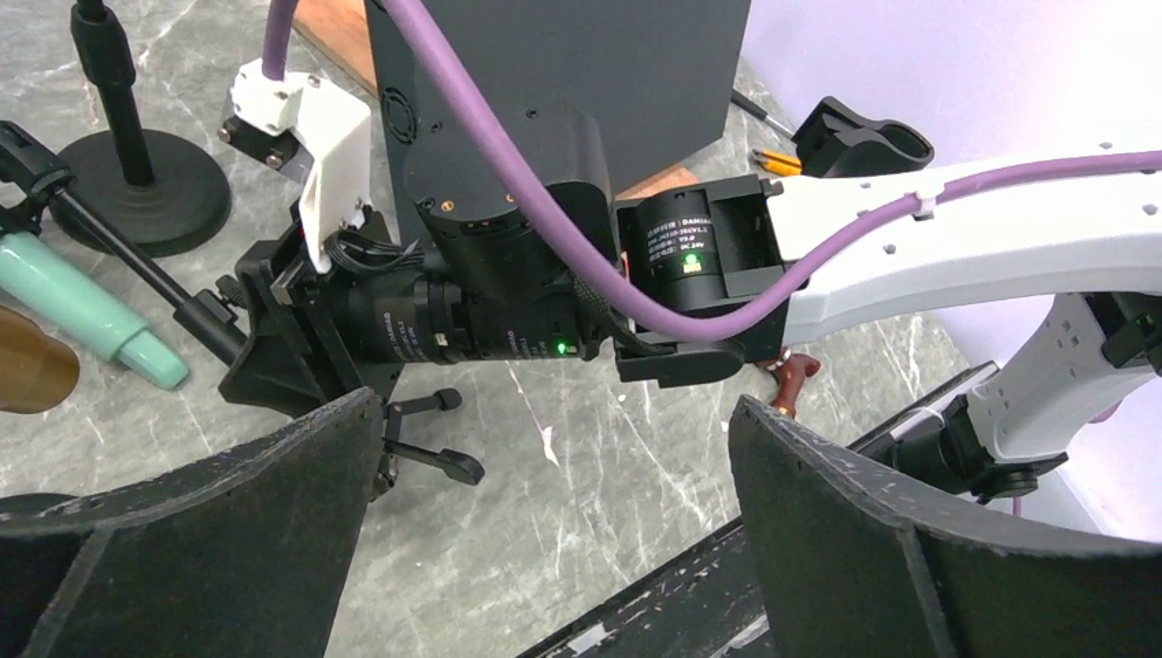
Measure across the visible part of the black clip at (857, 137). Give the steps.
Real span ≈ 10.0 cm
Edge pixels: (794, 137), (924, 137)
Apparent span = 924 − 794 = 130 px
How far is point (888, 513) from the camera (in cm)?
7.6
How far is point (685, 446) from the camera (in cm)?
52.0
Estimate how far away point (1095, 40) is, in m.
0.616
